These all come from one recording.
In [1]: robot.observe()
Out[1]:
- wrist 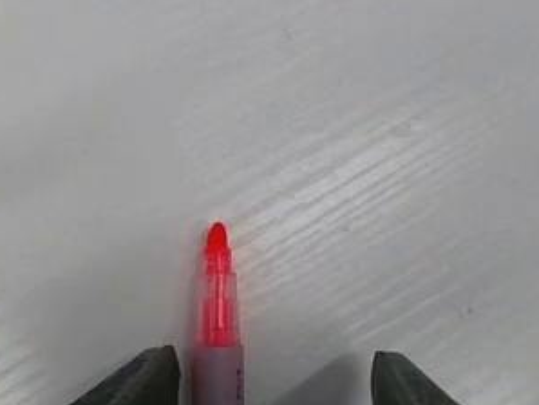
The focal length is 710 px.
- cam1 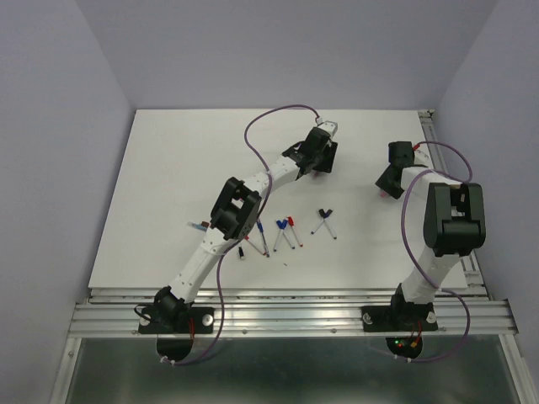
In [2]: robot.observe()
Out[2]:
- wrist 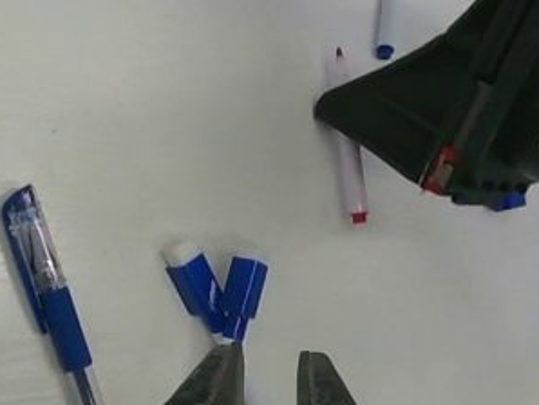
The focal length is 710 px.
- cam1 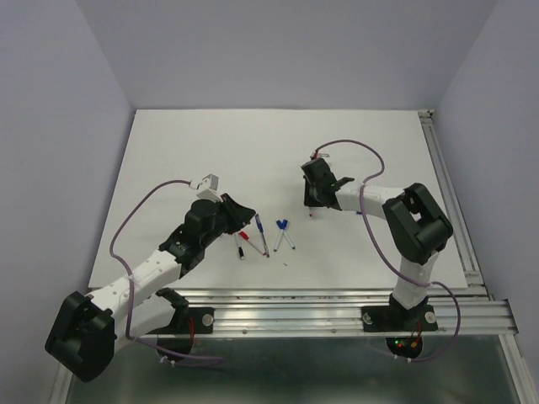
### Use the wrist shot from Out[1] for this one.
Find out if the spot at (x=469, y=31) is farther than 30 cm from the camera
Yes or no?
no

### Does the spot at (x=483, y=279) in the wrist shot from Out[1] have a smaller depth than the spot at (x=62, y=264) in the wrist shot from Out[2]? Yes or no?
yes

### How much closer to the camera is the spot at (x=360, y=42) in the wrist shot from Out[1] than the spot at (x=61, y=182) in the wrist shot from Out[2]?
9.9 cm

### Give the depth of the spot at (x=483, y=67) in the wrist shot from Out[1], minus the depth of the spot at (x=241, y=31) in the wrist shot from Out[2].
-17.0 cm

